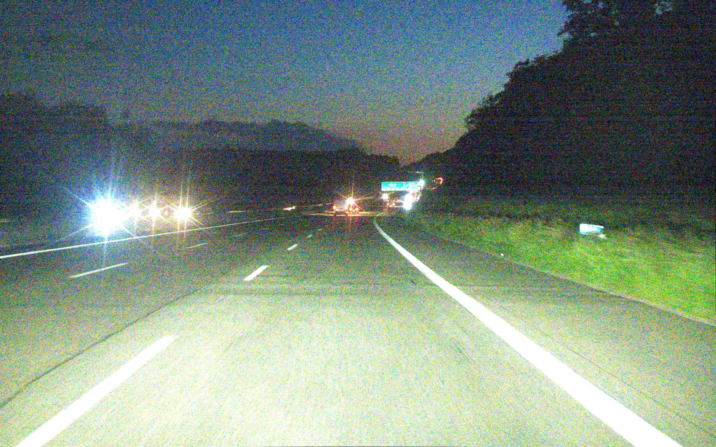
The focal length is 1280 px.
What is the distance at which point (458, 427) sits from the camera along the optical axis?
8.95 metres

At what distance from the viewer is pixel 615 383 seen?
11.4 metres

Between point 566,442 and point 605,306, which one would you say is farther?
point 605,306

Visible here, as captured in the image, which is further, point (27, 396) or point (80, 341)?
point (80, 341)

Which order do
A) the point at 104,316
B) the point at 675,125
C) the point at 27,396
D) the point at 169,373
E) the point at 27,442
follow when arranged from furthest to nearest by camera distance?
the point at 675,125, the point at 104,316, the point at 169,373, the point at 27,396, the point at 27,442

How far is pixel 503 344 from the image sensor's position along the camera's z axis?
14.3 m

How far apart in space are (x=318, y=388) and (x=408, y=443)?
2.49 m

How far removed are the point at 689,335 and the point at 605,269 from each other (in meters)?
10.1

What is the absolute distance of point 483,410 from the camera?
977 centimetres

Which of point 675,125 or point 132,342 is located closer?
point 132,342

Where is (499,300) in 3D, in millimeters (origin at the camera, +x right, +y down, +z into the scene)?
(2360, 1323, 20921)

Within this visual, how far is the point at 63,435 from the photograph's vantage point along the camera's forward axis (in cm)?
842

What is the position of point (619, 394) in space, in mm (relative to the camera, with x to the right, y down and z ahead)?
(2197, 1451, 10637)

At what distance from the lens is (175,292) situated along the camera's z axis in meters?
21.9

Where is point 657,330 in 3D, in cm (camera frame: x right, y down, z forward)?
(385, 142, 1630)

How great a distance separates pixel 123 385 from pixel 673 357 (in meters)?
5.96

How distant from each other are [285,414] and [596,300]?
12779 mm

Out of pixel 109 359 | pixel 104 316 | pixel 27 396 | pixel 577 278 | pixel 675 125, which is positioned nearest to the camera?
pixel 27 396

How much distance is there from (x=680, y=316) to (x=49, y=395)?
1084cm

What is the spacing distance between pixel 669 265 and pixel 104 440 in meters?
15.7

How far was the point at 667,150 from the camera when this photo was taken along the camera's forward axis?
41.5 meters

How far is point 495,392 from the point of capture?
1057 cm

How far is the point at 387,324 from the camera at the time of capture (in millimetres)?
16553
